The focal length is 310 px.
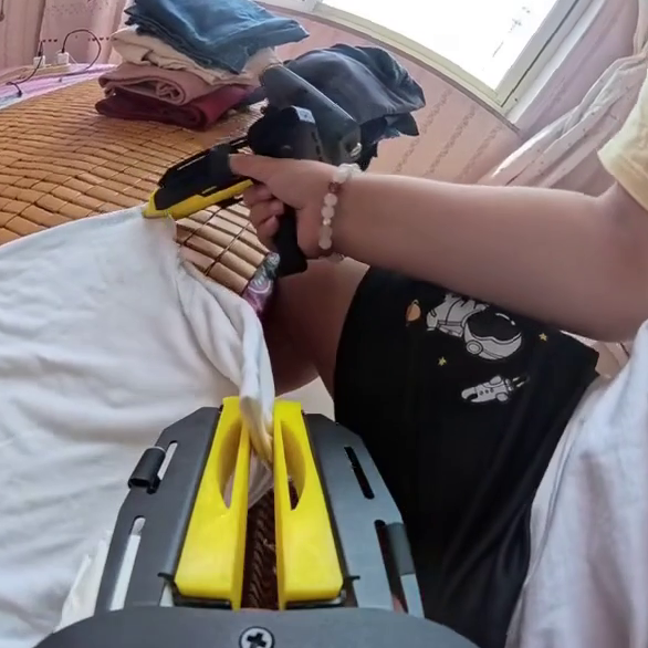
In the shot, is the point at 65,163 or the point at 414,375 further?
the point at 65,163

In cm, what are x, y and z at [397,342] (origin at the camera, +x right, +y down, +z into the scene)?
(7.6, 1.7, 31.9)

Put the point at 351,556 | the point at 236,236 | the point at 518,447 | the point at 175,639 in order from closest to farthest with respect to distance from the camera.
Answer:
the point at 175,639, the point at 351,556, the point at 518,447, the point at 236,236

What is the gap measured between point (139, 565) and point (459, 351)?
284mm

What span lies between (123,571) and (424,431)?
0.26 meters

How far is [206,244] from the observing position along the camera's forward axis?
43.7 centimetres

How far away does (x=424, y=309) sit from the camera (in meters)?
0.31

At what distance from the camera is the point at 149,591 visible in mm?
40

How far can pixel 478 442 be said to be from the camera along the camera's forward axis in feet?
0.76

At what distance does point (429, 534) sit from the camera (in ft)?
0.73

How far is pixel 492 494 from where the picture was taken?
0.21m

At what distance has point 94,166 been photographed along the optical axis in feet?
1.54

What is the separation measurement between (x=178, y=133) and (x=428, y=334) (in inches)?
30.05

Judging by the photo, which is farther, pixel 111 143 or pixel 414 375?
pixel 111 143

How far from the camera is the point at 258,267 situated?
1.540 ft

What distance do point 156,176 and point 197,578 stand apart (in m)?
0.64

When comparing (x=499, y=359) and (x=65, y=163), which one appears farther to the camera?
(x=65, y=163)

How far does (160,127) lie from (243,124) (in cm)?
26.1

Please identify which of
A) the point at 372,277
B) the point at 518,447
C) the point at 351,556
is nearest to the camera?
the point at 351,556

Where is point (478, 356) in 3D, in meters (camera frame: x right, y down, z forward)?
(0.138, 0.023, 0.263)

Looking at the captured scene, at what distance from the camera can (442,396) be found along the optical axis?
26.7 cm

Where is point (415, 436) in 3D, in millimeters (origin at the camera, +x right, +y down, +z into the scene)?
(87, 99, 269)
